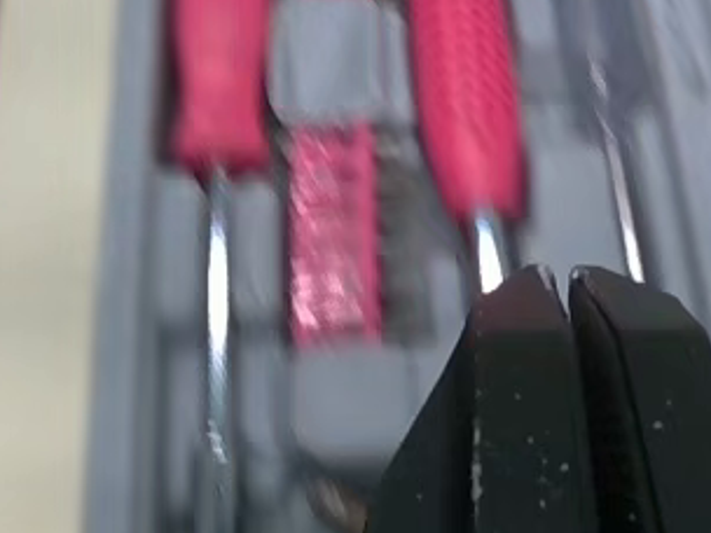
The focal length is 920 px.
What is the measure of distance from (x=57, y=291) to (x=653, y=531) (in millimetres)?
151

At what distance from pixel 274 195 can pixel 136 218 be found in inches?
1.00

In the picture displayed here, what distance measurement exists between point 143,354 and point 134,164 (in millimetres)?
37

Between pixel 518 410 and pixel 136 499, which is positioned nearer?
pixel 518 410

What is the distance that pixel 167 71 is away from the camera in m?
0.196

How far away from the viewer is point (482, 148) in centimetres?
17.7

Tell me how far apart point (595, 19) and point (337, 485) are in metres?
0.111

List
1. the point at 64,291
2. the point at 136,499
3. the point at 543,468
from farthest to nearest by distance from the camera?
the point at 64,291 > the point at 136,499 > the point at 543,468

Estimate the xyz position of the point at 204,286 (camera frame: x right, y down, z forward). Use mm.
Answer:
(-27, 4, 176)

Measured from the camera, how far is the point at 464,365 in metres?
0.075

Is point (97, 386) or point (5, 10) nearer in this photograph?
point (97, 386)

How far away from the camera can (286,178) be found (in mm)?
182

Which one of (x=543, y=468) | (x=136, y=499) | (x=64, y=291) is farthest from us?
(x=64, y=291)

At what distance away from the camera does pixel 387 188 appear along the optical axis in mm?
182

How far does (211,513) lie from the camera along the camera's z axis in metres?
0.164

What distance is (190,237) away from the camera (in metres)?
0.179

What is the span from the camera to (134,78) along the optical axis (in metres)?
0.189

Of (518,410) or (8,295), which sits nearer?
(518,410)

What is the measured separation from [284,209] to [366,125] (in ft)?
0.077

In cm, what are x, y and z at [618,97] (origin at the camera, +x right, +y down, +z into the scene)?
(5.5, -3.5, 18.5)

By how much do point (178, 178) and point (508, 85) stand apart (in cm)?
6.8

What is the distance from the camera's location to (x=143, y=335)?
169mm

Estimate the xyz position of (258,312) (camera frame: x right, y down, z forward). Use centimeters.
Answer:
(-1.7, 0.8, 17.3)
